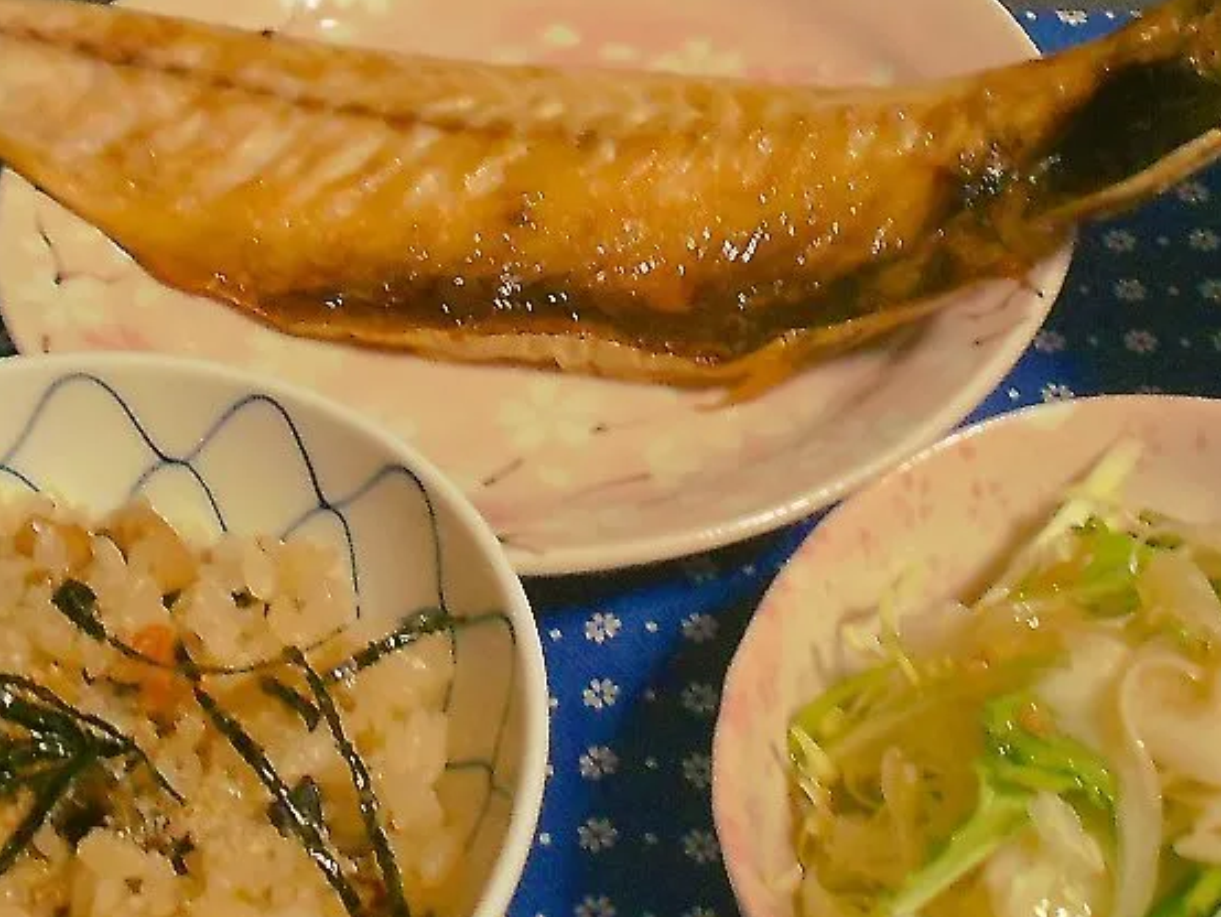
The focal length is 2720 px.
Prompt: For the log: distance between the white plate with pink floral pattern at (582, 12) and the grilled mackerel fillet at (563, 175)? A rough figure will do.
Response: 58 mm

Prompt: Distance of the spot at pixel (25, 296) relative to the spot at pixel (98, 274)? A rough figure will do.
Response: 14 mm

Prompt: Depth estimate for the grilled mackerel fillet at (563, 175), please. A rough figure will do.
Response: 449 mm

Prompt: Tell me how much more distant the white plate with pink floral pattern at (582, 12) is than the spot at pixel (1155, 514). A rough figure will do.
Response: 115 mm

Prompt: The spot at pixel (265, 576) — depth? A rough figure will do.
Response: 384 mm

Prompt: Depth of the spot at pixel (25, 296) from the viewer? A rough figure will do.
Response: 431 mm

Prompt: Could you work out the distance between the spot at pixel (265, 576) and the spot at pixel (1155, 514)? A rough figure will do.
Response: 126 mm

